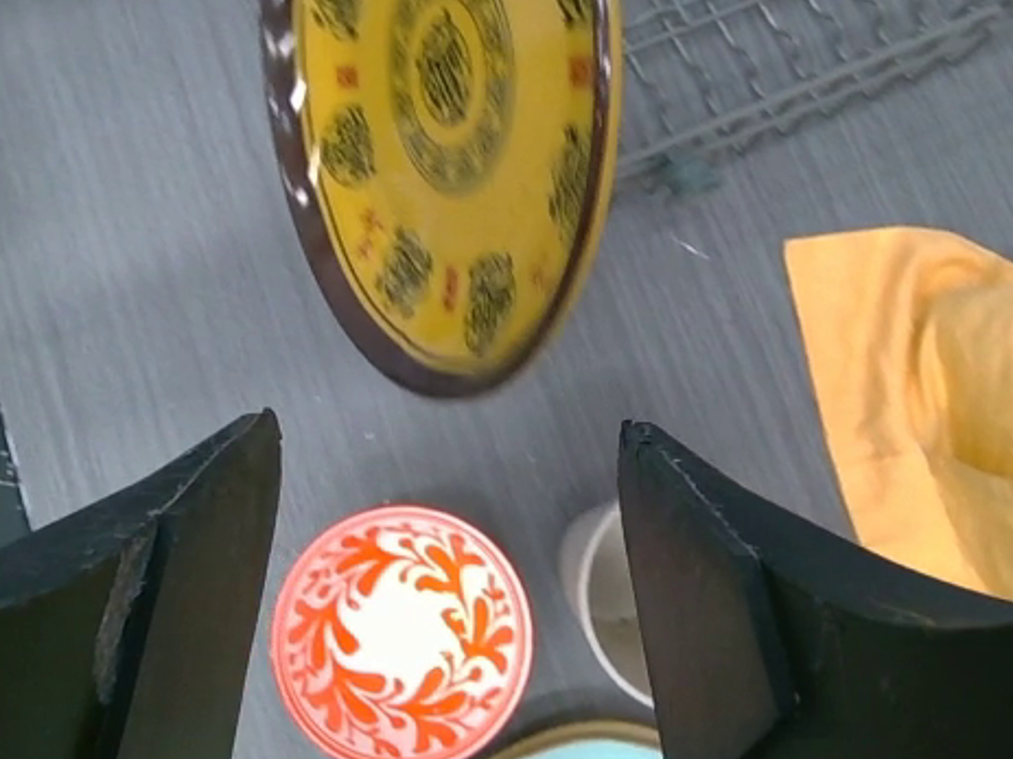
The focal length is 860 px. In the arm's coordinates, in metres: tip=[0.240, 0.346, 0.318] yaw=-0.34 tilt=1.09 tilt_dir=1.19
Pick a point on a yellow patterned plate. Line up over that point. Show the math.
Yellow patterned plate: at (443, 18)
Where the gripper would land: (409, 493)
Offset right in the picture ≈ 0.000 m
Offset up in the picture ≈ 0.096 m
Picture right, in the arm's axes = (cos(yaw), sin(yaw)) = (cos(-0.34), sin(-0.34)) = (0.943, -0.333)
Picture up, in the arm's axes = (-sin(yaw), cos(yaw)) = (0.333, 0.943)
Move = offset right × picture right + offset up × picture up = 0.000 × (0.943, -0.333) + 0.096 × (0.333, 0.943) = (0.032, 0.091) m
Target = tip + move = (0.240, 0.346) + (0.032, 0.091) = (0.272, 0.437) m
Length of the move = √(0.032² + 0.091²) = 0.096 m
Lined up before moving (within 0.02 m)? 0.096 ≥ 0.02, so no
